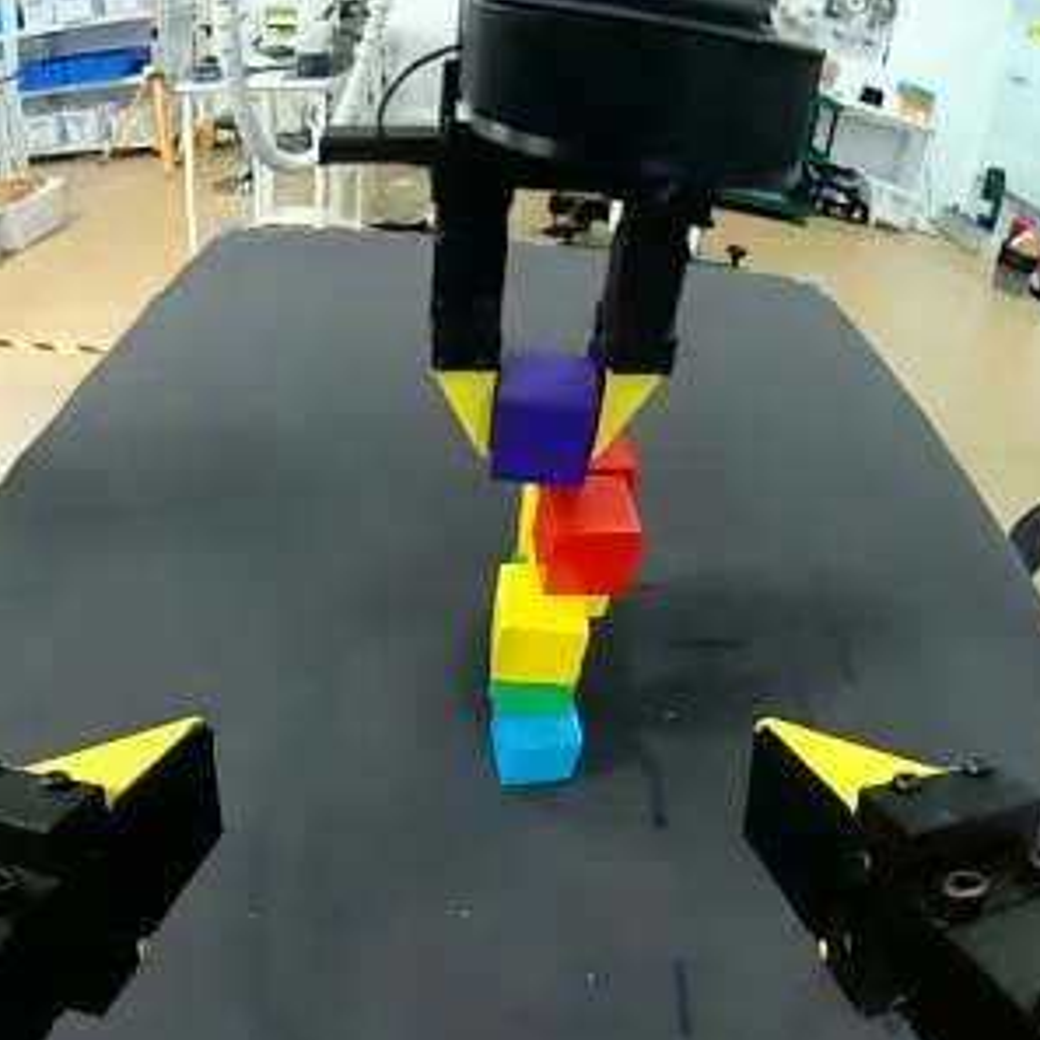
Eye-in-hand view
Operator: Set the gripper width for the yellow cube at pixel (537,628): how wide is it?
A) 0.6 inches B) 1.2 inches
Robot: B
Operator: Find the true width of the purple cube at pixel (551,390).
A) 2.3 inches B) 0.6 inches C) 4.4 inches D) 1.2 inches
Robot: D
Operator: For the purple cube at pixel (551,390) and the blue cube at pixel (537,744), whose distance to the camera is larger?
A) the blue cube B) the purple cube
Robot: A
